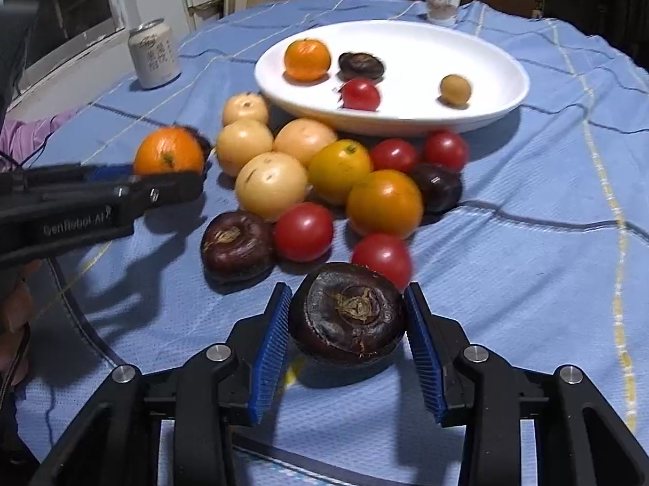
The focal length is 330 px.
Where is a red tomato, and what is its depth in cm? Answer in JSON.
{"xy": [382, 256], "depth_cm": 14.0}
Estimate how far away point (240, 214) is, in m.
0.169
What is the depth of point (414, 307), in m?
0.102
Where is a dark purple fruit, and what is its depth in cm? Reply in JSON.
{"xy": [347, 313], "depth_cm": 10.8}
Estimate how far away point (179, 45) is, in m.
0.492
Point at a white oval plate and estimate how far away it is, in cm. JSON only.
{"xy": [481, 58], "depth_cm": 31.5}
